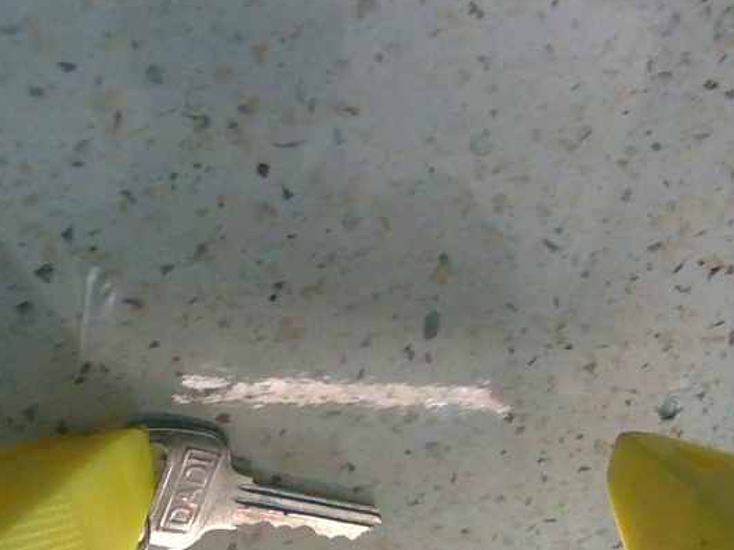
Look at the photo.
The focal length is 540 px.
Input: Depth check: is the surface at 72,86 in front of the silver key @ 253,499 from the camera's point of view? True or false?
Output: true
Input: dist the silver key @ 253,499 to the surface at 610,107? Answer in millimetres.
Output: 98 millimetres
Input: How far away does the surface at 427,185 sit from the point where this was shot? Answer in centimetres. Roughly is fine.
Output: 9 centimetres
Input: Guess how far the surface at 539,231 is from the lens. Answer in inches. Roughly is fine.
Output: 4 inches
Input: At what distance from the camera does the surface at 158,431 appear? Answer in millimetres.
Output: 95 millimetres
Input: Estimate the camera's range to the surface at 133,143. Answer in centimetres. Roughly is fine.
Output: 8 centimetres
